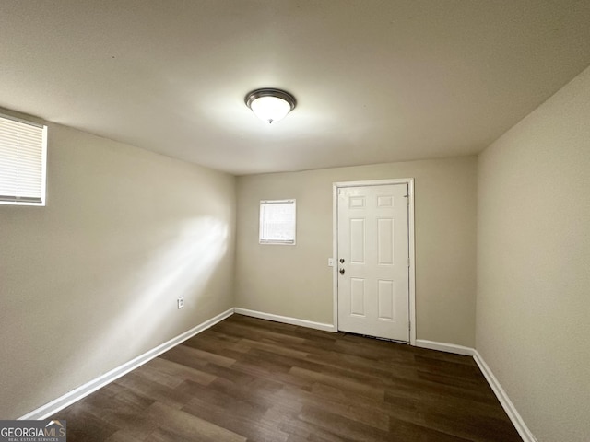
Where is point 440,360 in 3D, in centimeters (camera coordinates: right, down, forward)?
(163, 156, 254)

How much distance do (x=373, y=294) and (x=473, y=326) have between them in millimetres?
1116

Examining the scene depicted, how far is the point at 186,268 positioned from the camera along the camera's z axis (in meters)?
3.05

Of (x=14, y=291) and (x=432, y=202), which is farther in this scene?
(x=432, y=202)

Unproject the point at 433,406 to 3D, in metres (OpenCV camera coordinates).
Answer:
(1.16, 1.55, 1.89)

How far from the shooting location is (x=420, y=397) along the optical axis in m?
1.99

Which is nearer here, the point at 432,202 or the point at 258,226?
the point at 432,202

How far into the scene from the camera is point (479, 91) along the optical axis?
1.37 m

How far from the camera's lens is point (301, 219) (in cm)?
347

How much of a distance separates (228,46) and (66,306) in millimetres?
2406

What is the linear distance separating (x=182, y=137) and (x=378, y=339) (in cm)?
335

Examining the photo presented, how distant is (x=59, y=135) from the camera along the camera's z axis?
188 cm

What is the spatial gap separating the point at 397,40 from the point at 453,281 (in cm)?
269

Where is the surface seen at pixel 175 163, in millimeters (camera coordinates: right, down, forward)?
(-1517, -732, 2881)

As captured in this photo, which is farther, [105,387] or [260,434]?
[105,387]

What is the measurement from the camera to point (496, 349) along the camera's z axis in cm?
207

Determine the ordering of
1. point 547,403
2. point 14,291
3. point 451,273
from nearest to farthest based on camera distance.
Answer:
point 547,403, point 14,291, point 451,273

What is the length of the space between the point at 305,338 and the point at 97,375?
7.22ft

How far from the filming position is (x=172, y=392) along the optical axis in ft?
6.70

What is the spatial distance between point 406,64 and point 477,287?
258 cm

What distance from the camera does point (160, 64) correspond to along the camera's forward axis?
116 centimetres

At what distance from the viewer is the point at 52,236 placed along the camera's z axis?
1.85 metres

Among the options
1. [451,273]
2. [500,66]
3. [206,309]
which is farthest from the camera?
[206,309]
